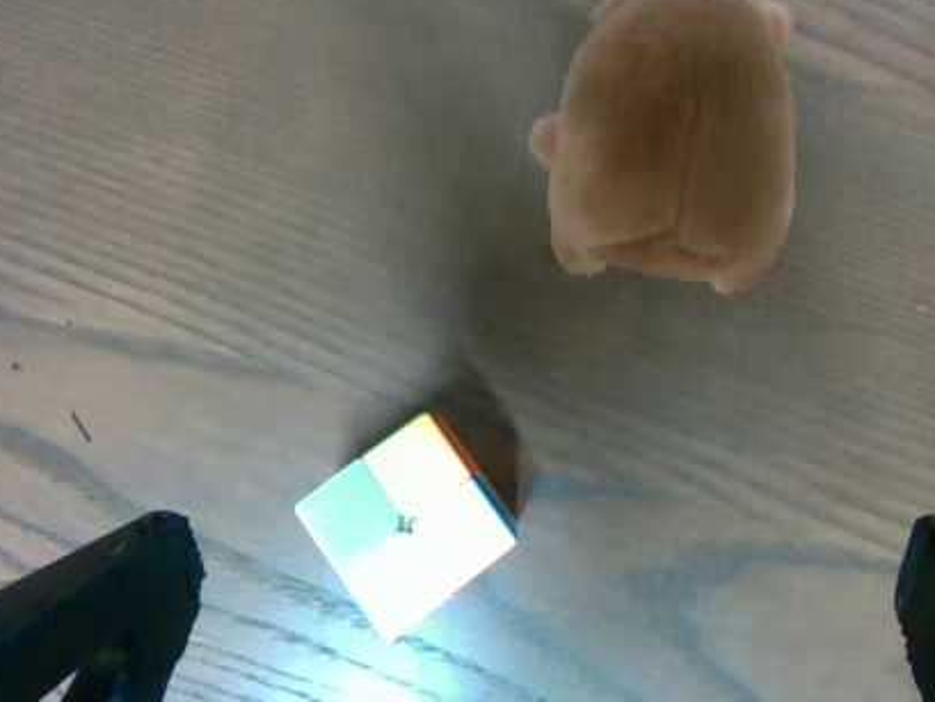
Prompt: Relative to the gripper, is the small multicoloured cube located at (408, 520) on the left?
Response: Yes

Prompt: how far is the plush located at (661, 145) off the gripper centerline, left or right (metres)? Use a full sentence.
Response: The left/right displacement of the plush located at (661, 145) relative to the tool tip is 0.04 metres to the right.

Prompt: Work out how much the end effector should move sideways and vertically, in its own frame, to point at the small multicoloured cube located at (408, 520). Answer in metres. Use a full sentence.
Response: The in-plane displacement from the gripper axis to the small multicoloured cube located at (408, 520) amounts to 0.04 metres to the left and 0.09 metres down.

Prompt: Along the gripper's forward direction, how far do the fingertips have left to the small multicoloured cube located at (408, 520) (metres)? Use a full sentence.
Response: Along the gripper's pointing direction, the small multicoloured cube located at (408, 520) lies ahead of the fingertips by 0.10 metres.

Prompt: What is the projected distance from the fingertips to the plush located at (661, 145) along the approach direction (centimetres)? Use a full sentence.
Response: The fingertips would draw level with the plush located at (661, 145) after a forward move of 15 centimetres.

